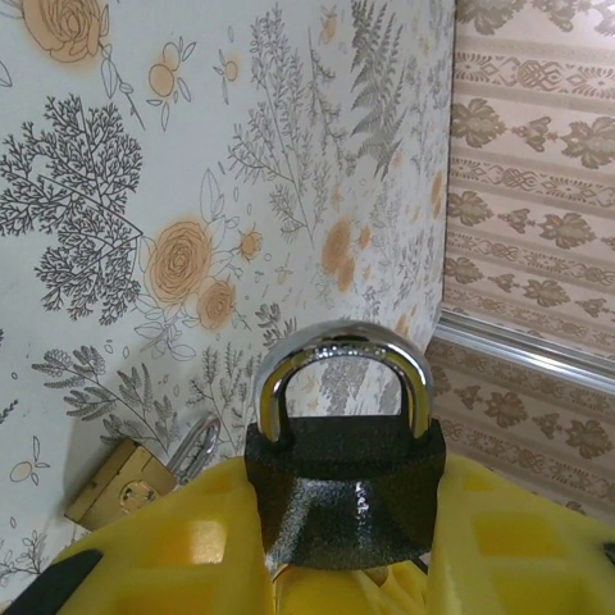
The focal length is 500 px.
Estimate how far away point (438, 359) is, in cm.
92.2
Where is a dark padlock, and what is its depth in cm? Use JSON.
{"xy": [346, 487], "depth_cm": 8.0}
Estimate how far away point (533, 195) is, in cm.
64.4
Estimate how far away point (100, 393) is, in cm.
20.9
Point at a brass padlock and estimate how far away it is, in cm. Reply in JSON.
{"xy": [122, 483], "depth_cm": 21.7}
